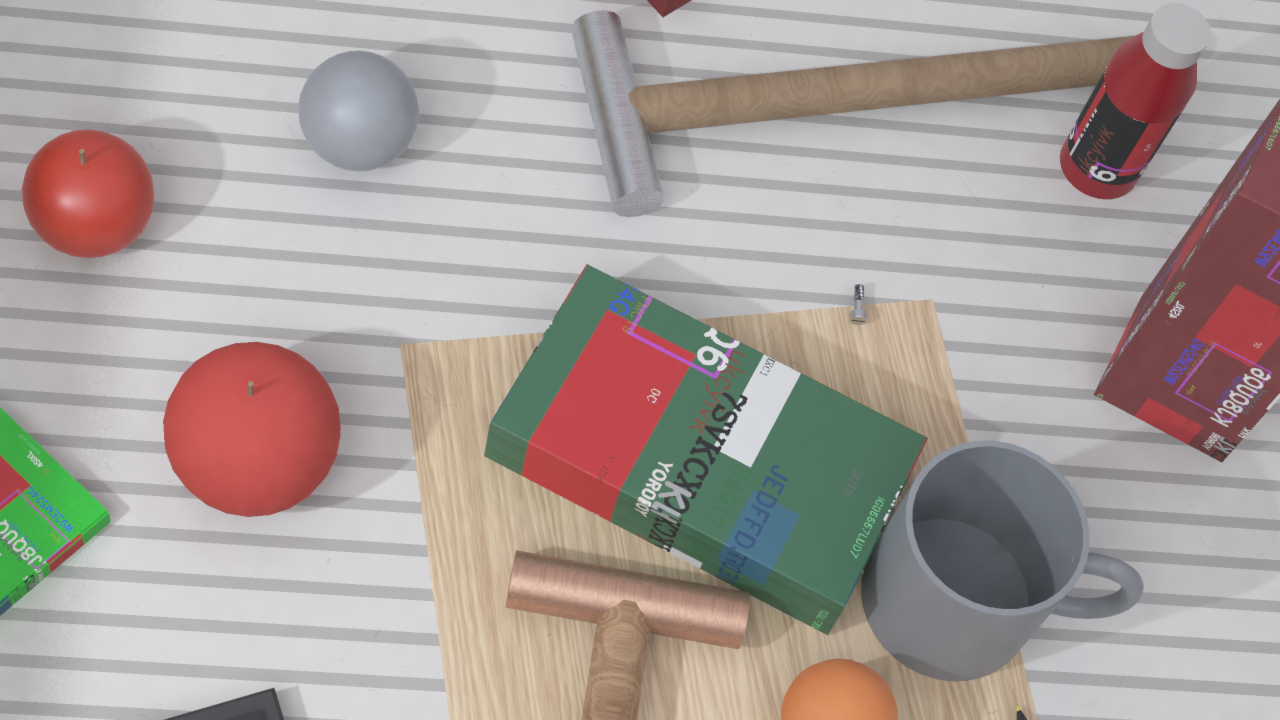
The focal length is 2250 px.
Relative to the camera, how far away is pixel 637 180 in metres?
1.133

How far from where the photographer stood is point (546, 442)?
104.7 centimetres

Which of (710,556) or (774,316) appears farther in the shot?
(774,316)

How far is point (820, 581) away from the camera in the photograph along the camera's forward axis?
103.4 centimetres

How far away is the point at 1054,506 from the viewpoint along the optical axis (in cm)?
103.3

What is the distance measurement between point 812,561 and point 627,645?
94mm

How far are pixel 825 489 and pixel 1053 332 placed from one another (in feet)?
0.584

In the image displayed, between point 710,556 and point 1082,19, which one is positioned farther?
point 1082,19

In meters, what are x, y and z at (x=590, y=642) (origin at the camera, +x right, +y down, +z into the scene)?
(-0.023, 0.131, 1.047)

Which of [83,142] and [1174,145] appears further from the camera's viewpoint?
[1174,145]

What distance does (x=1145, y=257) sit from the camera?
46.67 inches

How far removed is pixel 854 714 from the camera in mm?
993

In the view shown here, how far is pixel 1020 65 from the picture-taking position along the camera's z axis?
1200 mm

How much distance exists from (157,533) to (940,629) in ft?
1.188

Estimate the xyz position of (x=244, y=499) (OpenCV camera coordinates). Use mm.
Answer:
(-177, 62, 1007)

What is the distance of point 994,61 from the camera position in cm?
119.8

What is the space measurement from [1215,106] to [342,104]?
18.97 inches

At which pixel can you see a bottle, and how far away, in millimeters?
(1135, 103), 1122 millimeters
